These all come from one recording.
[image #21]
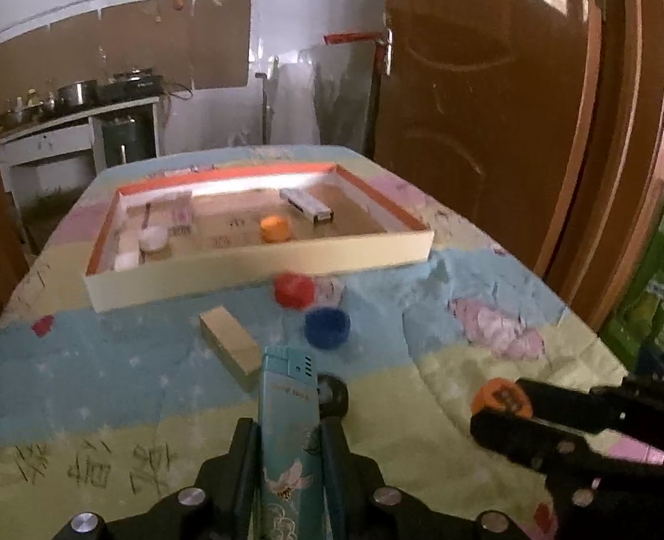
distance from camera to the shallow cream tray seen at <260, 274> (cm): 27.5
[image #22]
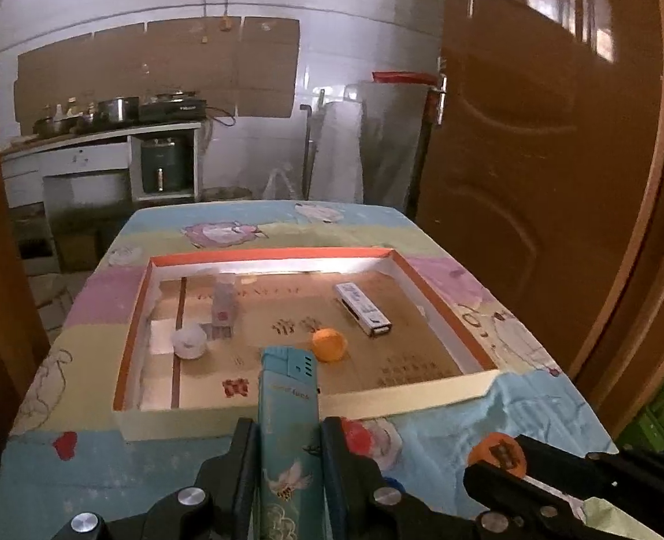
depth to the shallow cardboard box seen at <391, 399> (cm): 24.3
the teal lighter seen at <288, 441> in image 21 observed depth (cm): 10.7
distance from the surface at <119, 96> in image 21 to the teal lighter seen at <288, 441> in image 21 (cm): 180.1
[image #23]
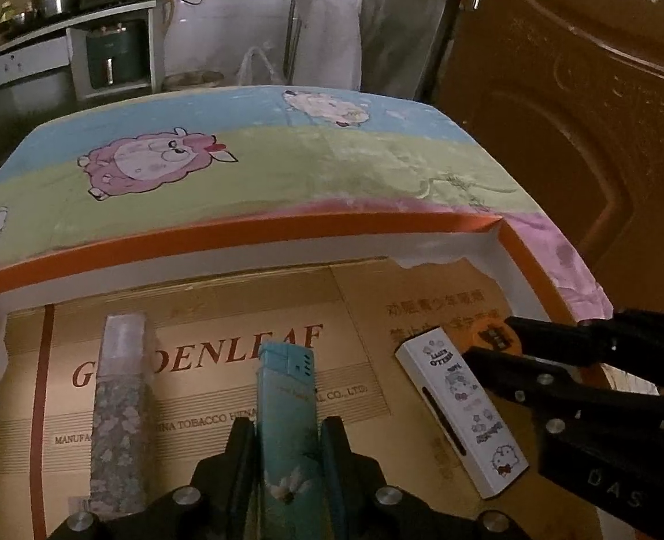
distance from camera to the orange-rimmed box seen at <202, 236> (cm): 15.1
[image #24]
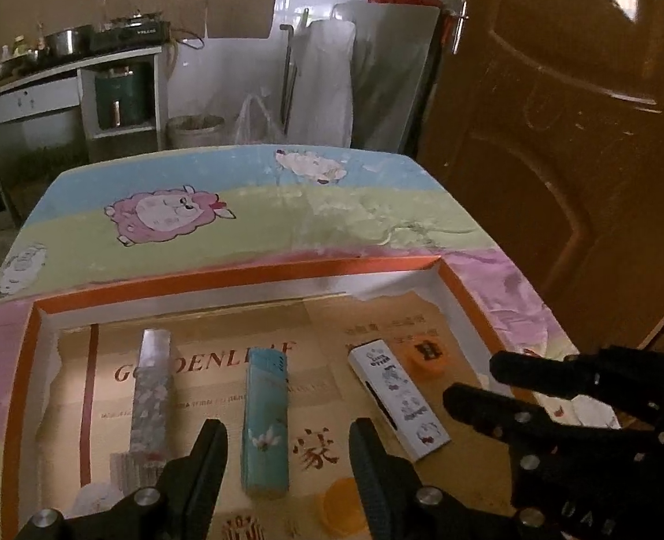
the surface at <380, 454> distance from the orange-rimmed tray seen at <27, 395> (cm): 19.2
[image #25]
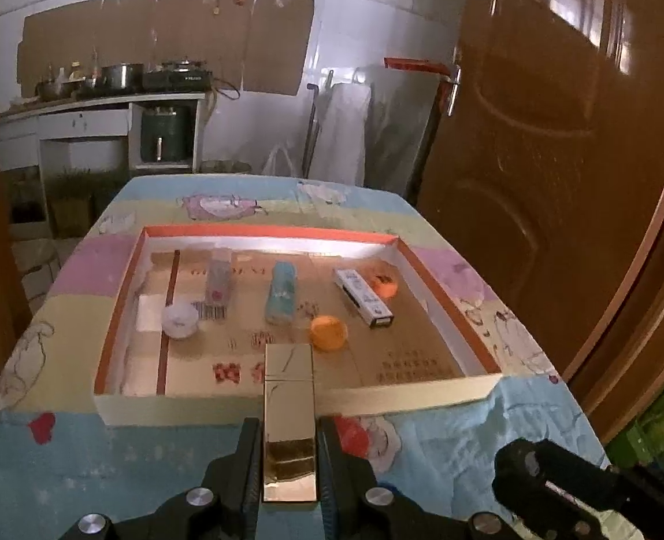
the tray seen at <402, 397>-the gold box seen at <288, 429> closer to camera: gold box
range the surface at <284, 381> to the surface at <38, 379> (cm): 20.8
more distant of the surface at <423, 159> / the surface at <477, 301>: surface at <423, 159>
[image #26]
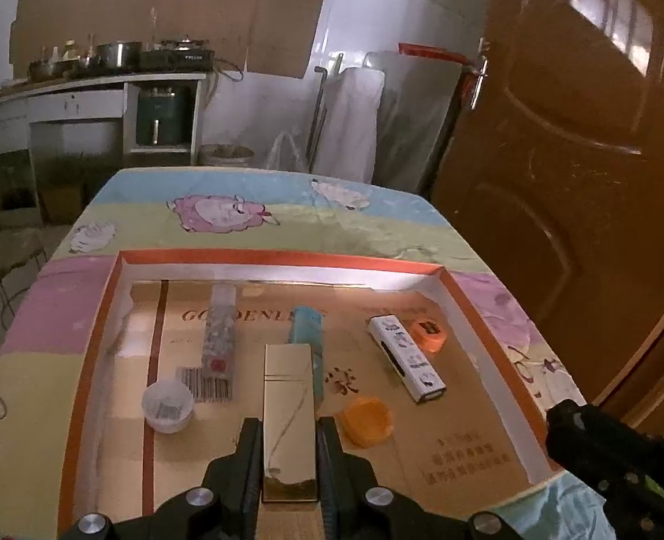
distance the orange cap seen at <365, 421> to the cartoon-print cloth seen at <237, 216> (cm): 29.4
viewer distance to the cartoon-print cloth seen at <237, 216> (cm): 41.1
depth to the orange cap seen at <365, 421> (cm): 20.0
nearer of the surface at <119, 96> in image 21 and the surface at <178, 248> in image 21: surface at <178, 248> in image 21
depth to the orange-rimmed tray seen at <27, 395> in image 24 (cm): 13.5
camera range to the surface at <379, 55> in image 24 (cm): 138.0
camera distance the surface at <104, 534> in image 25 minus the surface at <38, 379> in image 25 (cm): -13.7
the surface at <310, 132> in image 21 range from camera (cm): 156.1
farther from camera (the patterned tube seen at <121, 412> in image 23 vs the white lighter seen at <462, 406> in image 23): white lighter
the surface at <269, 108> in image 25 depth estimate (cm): 195.6
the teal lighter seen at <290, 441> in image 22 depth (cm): 10.8
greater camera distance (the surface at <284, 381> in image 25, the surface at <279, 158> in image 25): surface at <279, 158> in image 25
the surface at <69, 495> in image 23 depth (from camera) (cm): 8.3
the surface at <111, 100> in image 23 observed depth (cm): 116.1
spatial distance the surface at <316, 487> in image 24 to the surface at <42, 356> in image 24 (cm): 18.7
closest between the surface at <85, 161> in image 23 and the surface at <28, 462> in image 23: surface at <28, 462> in image 23
